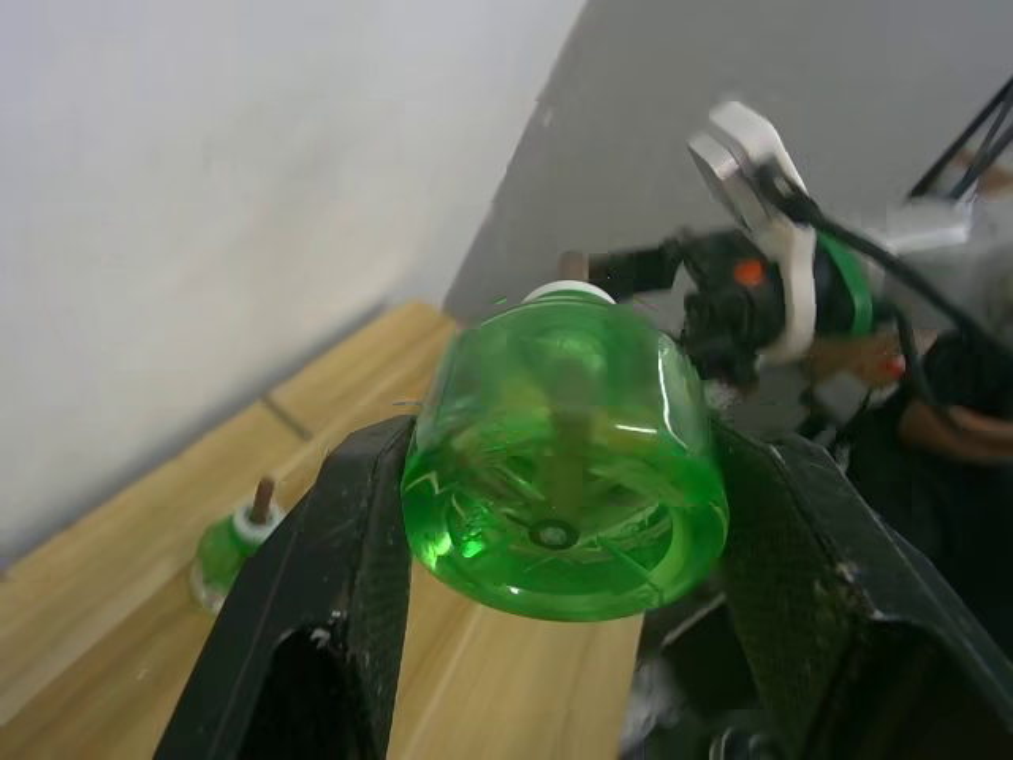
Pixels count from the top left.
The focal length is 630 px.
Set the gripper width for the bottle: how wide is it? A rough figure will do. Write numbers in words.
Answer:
Four centimetres.
